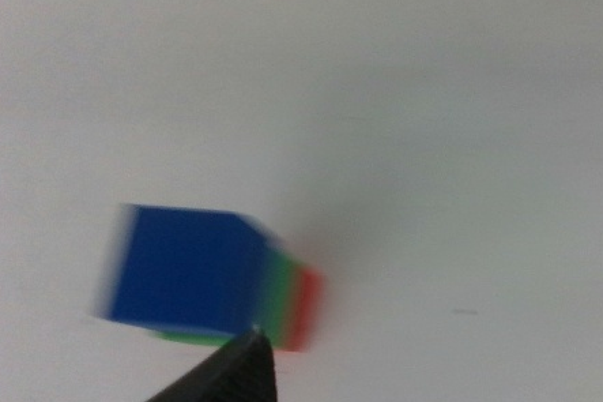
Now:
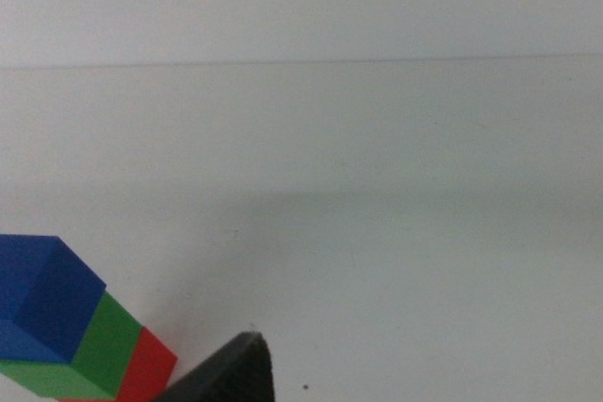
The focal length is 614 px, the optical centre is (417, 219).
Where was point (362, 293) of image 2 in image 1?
[500, 201]
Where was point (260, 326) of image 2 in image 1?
[392, 240]
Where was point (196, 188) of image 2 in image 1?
[278, 63]
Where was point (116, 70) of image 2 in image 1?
out of view
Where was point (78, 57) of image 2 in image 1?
out of view
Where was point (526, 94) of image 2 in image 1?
out of view
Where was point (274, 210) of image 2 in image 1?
[379, 94]
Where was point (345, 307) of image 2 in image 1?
[483, 217]
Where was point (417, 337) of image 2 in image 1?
[568, 252]
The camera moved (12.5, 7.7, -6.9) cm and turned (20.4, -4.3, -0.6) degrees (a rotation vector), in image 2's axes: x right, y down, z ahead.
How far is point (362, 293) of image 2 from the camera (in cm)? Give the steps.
Match in image 1: (500, 201)
Lens distortion: small
With the camera's turn undone = (500, 201) rotated by (-20.4, 4.3, 0.6) degrees = (553, 430)
Parallax in x = 553 - 362 = 191 px
Pixels from centre = 553 - 417 = 136 px
Depth = (focal length * move right - pixels from centre * move ahead) / parallax = (614 * 12.5 - 136 * (-6.9)) / 191 = (7675 - (-938.4)) / 191 = 8613.4 / 191 = 45.1 cm
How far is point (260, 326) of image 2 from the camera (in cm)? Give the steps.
Match in image 1: (392, 240)
Lens distortion: small
With the camera's turn undone = (392, 240) rotated by (-20.4, 4.3, 0.6) degrees = (437, 472)
Parallax in x = 437 - 260 = 177 px
Pixels from centre = 437 - 417 = 20 px
Depth = (focal length * move right - pixels from centre * move ahead) / parallax = (614 * 12.5 - 20 * (-6.9)) / 177 = (7675 - (-138)) / 177 = 7813 / 177 = 44.1 cm
